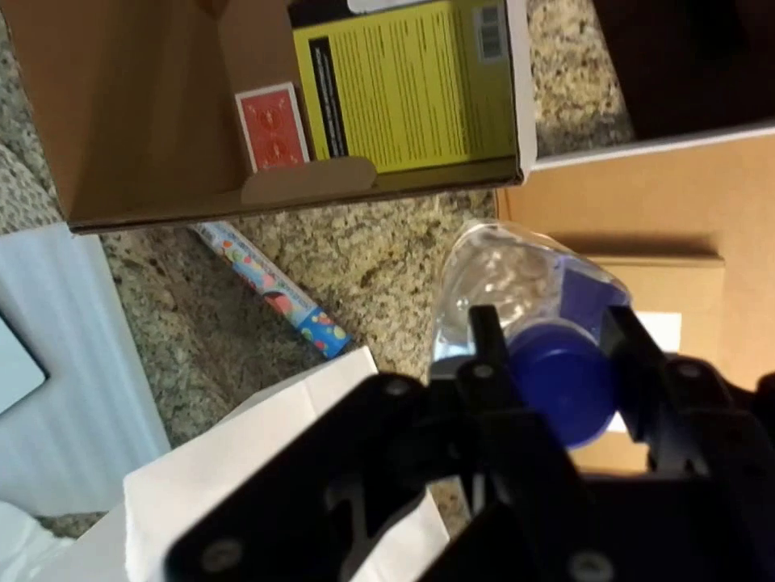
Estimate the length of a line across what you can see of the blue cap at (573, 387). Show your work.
Actual span ≈ 3.2 cm
Opposite edges: (522, 331), (607, 425)
Span in the image = √((607 − 522)² + (425 − 331)²) = 127 px
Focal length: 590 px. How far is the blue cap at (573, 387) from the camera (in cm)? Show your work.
Depth = focal length × actual span ÷ span in the image = 590 × 3.2 ÷ 127 = 14.9 cm
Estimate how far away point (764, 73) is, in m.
0.520
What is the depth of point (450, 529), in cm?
71.8
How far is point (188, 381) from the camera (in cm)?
59.4
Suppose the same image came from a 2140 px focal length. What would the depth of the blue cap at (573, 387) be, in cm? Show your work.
Depth = focal length × actual span ÷ span in the image = 2140 × 3.2 ÷ 127 = 53.9 cm
